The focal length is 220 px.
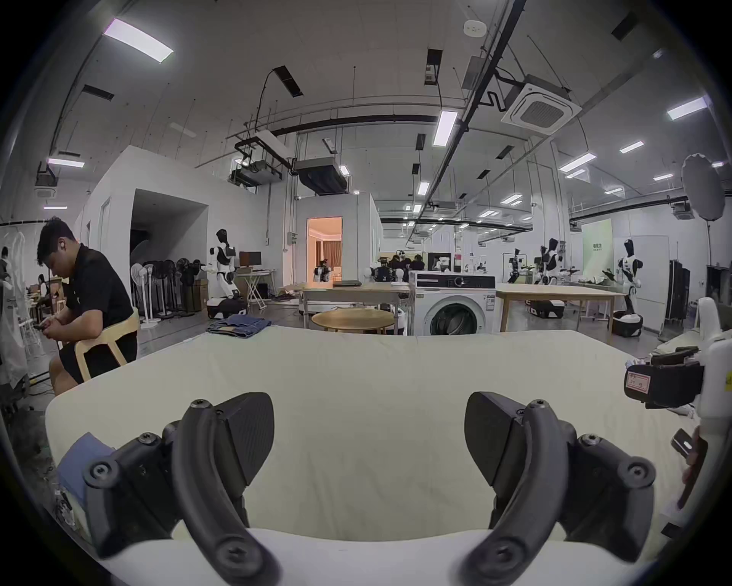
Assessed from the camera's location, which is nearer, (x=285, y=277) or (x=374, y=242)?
(x=285, y=277)

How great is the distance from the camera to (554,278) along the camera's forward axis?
10.293 ft

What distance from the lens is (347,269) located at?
6.384 meters

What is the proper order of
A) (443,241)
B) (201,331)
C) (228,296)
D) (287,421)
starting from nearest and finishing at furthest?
(287,421) < (201,331) < (228,296) < (443,241)

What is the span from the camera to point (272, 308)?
432.9 centimetres

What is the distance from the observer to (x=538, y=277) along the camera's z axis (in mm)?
4098

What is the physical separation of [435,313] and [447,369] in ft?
2.669

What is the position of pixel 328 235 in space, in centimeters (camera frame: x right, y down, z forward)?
(-121.2, -187.9, 676.2)

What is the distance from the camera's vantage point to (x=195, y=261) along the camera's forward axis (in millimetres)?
3365

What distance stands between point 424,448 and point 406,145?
8.207 meters

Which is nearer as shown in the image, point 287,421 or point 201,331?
point 287,421

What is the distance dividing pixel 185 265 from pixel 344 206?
4542 millimetres

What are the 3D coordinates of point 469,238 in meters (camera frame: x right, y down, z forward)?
(3.852, -2.070, 7.385)

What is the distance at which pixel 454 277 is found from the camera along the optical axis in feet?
4.458

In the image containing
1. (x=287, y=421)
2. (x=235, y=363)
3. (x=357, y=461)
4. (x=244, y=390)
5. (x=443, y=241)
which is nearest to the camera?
(x=357, y=461)

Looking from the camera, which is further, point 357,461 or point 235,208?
point 235,208

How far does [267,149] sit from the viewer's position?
3.822m

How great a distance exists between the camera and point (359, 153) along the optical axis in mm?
6911

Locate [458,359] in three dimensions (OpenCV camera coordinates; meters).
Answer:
(0.328, 0.232, 0.701)

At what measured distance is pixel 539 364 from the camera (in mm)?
573

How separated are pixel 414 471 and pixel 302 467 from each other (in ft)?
0.578

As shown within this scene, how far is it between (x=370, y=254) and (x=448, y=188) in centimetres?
509.3

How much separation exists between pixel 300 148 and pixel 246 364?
6.880 metres
